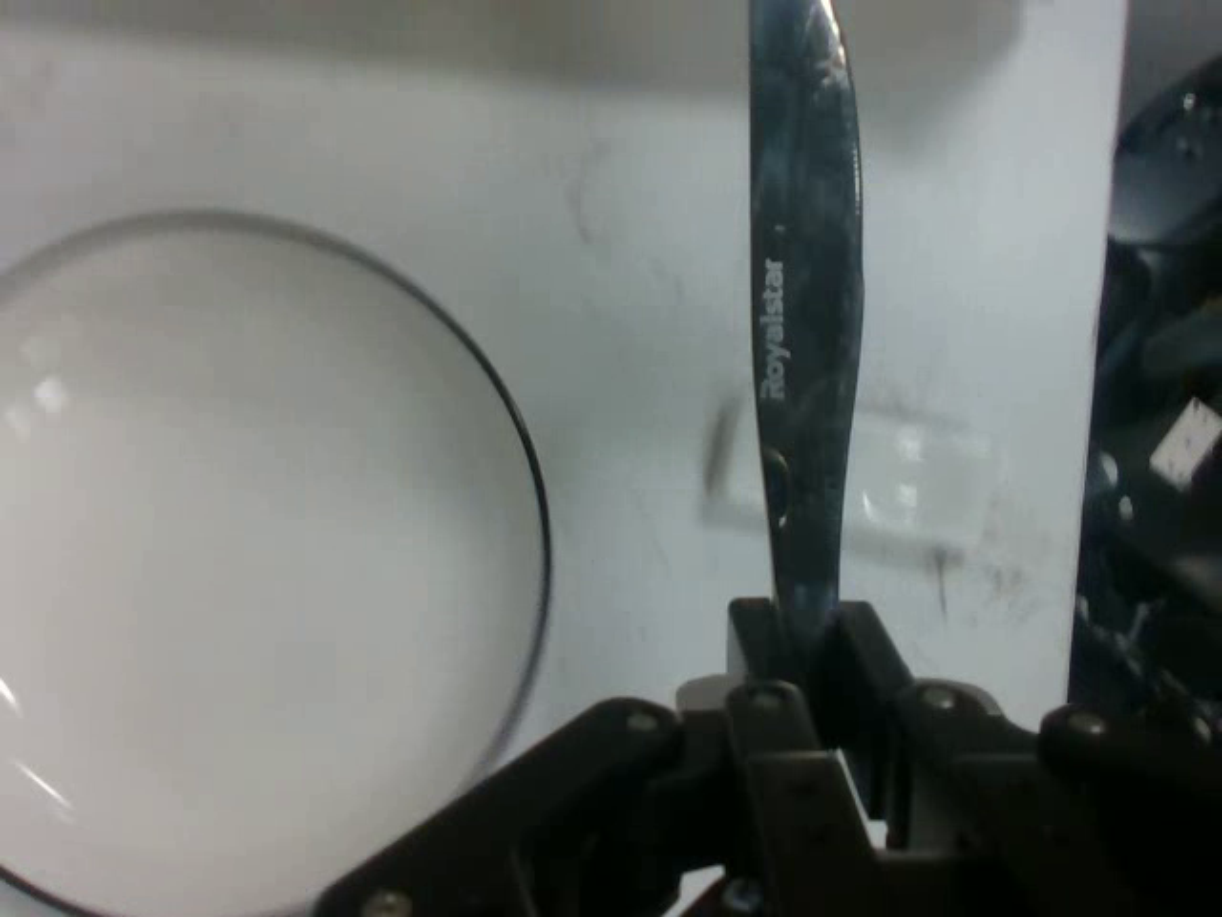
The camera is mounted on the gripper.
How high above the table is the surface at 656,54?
Around 0.0 inches.
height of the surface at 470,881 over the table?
Around 8.3 inches.
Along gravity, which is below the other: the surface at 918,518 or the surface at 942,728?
The surface at 918,518.
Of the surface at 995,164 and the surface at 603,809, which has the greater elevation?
The surface at 603,809.
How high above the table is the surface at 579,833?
Around 7.7 inches.
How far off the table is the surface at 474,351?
Around 0.6 inches.
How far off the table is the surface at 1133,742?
Around 7.4 inches.
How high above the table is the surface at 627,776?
Around 7.5 inches.
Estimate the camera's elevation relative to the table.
Around 12.5 inches.
